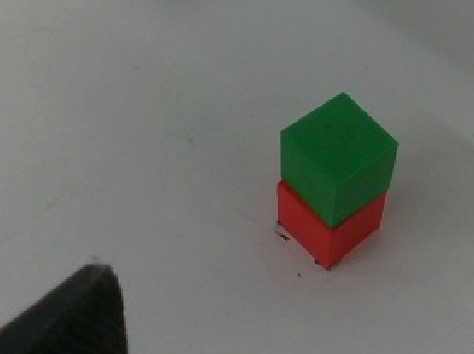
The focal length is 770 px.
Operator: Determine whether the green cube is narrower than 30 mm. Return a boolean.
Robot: false
